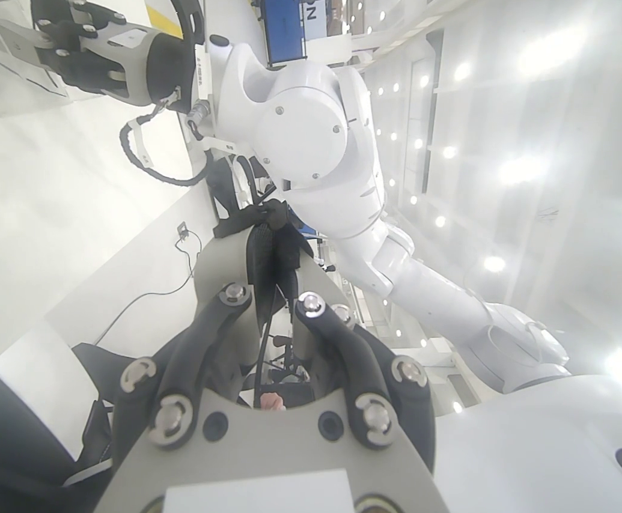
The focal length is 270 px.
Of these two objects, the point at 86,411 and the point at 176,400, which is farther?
the point at 86,411

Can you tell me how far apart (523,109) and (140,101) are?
5496 mm

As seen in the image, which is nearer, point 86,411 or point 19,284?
point 19,284

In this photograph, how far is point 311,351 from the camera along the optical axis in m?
0.090

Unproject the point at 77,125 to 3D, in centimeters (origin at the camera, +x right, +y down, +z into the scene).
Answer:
(-26.7, -15.0, 26.5)

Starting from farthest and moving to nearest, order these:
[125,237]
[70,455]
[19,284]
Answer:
[70,455] > [125,237] > [19,284]

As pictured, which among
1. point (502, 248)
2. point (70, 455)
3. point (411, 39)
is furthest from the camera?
point (411, 39)

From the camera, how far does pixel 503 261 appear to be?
482.1 centimetres

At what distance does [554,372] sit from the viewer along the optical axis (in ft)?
1.443

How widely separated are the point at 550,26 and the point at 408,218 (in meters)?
3.650

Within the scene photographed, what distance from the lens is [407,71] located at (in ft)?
19.512

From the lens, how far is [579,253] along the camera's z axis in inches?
154.46

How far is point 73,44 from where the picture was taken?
0.165 metres

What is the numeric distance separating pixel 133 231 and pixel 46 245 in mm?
130

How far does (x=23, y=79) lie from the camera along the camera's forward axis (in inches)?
8.11

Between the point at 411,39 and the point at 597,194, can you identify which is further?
the point at 411,39

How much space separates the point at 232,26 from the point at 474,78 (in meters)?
4.049

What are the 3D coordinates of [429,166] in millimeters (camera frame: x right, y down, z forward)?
(2429, -1923, 5819)

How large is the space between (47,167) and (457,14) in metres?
6.765

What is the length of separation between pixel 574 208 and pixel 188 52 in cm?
509.5

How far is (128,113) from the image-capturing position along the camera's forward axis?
353mm

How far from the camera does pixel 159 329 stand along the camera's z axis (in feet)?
4.851

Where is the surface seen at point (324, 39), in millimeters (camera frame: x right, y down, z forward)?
(256, -4448, 5181)
